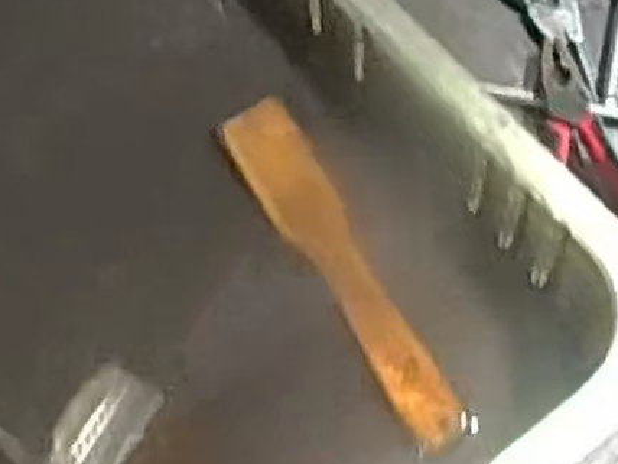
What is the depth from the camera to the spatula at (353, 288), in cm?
56.5
